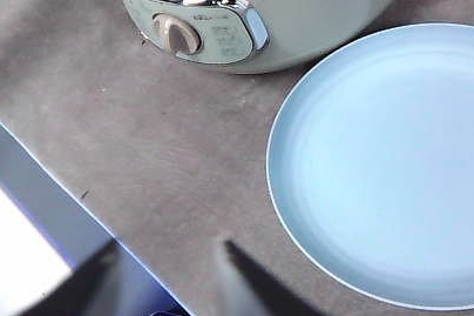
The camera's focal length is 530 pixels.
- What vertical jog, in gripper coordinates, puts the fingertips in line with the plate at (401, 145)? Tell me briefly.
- Go 5.9 centimetres down.
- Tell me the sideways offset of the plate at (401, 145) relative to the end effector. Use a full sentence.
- The side offset from the fingertips to the plate at (401, 145) works out to 16.2 centimetres to the right.
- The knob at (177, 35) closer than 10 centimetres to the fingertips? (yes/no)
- no
